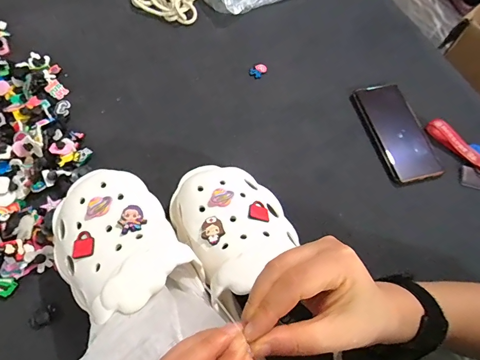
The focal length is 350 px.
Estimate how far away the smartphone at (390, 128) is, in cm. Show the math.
Edges: (372, 86), (420, 180)
Physical size parallel to the image plane ≈ 15.3 cm
Size in the image = √((420 − 372)² + (180 − 86)²) = 106 px
Depth = focal length × physical size ÷ size in the image = 350 × 15.3 ÷ 106 = 50.5 cm
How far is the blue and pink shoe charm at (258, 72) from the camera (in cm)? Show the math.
Edges: (252, 76), (264, 64)
Physical size parallel to the image plane ≈ 2.7 cm
Size in the image = √((264 − 252)² + (76 − 64)²) = 17 px
Depth = focal length × physical size ÷ size in the image = 350 × 2.7 ÷ 17 = 55.6 cm
